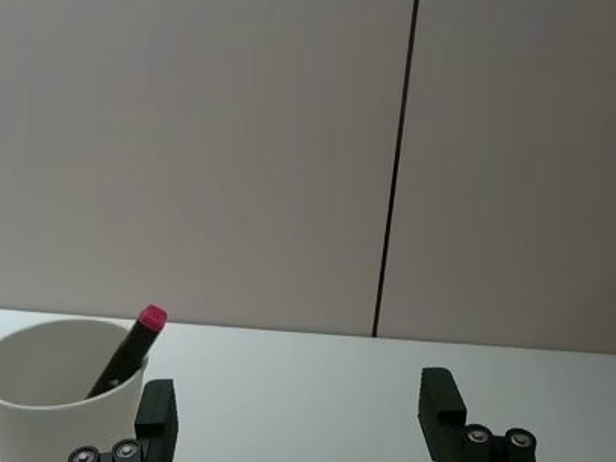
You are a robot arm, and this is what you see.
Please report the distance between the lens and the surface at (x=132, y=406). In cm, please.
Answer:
The depth is 31.9 cm.
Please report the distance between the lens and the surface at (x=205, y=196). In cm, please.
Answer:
The depth is 52.6 cm.
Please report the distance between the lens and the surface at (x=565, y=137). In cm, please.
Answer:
The depth is 49.8 cm.
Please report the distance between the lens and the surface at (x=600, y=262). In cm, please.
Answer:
The depth is 54.4 cm.
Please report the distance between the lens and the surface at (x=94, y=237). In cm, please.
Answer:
The depth is 54.3 cm.
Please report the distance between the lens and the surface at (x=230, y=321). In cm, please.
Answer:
The depth is 57.4 cm.
